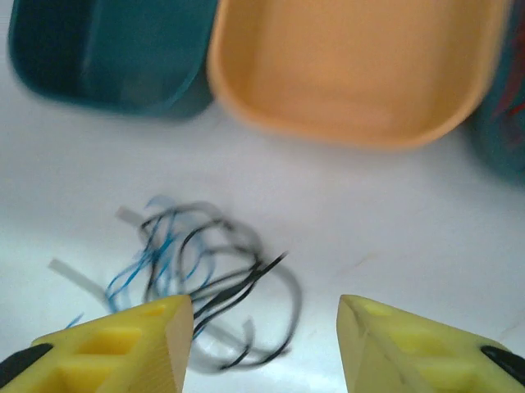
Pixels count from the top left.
If something struck the smaller teal bin seen at <125, 56> on its right as seen in the photo, would the smaller teal bin seen at <125, 56> move toward the middle or the edge of the frame?
Options: the middle | the edge
=> the edge
Say someone nudges the orange bin seen at <383, 74> straight toward the middle of the picture. Would it slide left or right?
Options: left | right
=> left
